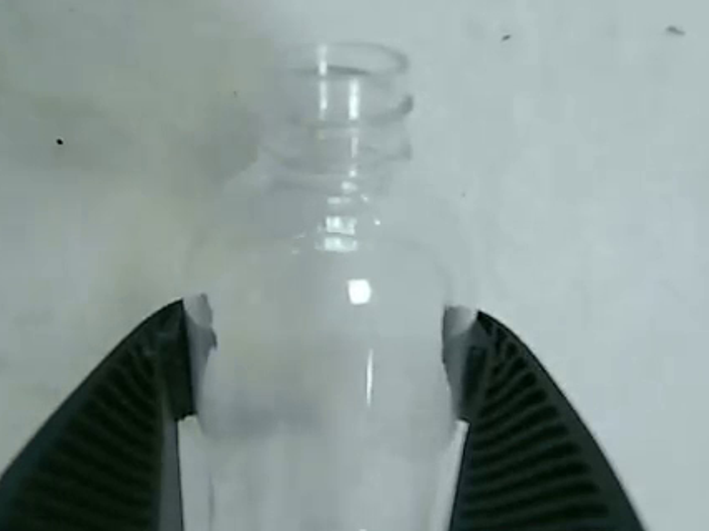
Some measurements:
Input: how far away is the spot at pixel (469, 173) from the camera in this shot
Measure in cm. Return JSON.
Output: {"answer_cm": 15.3}
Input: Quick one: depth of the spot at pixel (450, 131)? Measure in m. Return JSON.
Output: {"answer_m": 0.150}
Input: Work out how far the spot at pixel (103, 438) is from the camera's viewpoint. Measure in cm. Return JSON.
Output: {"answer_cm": 10.1}
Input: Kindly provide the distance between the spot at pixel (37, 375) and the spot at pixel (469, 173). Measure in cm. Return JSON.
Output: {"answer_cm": 10.6}
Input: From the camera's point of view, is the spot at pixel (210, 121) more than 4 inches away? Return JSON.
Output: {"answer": true}
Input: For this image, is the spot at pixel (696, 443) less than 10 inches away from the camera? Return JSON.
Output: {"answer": true}
